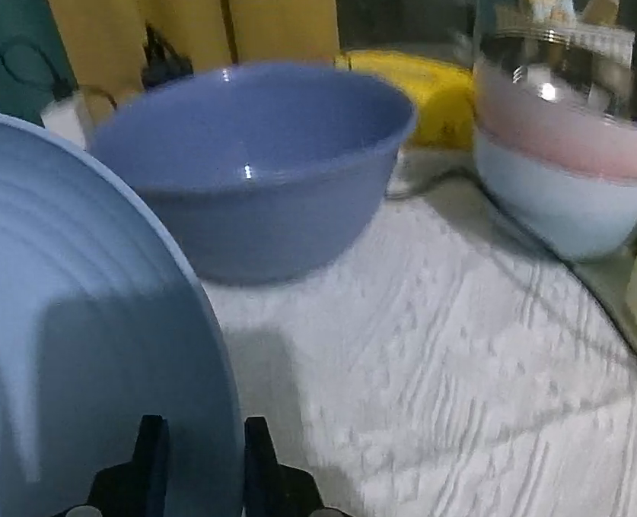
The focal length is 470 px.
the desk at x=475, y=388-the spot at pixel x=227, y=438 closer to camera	The spot at pixel x=227, y=438.
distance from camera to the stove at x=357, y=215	Can't see any stove.
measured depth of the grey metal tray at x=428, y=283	No grey metal tray visible.
